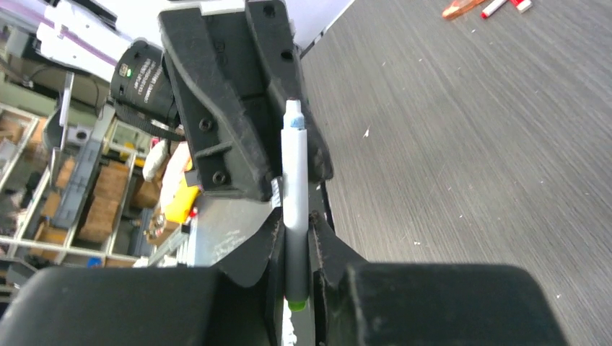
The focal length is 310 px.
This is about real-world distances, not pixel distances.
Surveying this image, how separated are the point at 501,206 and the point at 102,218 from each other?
4.014 m

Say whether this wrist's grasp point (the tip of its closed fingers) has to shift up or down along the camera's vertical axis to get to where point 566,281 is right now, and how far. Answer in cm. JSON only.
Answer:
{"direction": "down", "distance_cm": 6.6}

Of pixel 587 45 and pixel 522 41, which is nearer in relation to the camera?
pixel 587 45

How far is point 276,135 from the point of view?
0.598ft

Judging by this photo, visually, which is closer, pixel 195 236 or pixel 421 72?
pixel 421 72

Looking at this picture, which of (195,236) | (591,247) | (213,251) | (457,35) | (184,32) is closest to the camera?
(184,32)

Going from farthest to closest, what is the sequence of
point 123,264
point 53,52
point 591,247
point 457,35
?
1. point 123,264
2. point 457,35
3. point 53,52
4. point 591,247

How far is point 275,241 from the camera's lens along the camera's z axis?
0.331 ft

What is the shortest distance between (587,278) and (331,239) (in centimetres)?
26.0

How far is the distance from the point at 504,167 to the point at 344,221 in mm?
216

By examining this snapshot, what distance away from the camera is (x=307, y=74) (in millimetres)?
679

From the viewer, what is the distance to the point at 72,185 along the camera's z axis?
3367 millimetres

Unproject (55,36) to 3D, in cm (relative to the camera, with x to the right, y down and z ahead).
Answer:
(-25.7, -14.6, 32.2)

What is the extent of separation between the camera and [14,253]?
119.68 inches

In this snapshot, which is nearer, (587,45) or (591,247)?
(591,247)

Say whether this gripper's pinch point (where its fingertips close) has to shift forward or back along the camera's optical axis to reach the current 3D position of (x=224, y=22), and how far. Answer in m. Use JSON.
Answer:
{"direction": "forward", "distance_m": 0.027}

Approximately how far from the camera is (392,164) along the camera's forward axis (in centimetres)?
42.2

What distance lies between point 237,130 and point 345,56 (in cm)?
52.2

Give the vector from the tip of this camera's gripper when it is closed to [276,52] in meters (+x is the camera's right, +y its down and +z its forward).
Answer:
(-0.010, -0.083, 0.013)

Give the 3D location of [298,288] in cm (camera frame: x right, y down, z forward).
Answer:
(-0.1, 4.0, 11.2)

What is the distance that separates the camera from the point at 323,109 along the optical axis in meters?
0.588

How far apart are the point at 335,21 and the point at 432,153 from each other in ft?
1.370

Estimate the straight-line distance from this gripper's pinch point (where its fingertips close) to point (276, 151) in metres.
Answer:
0.049

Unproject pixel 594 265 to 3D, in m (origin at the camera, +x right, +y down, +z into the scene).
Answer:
(0.226, 0.069, 0.239)

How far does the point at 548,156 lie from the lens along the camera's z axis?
286 millimetres

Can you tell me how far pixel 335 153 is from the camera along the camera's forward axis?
1.702ft

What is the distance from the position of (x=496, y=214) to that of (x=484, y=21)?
0.802 feet
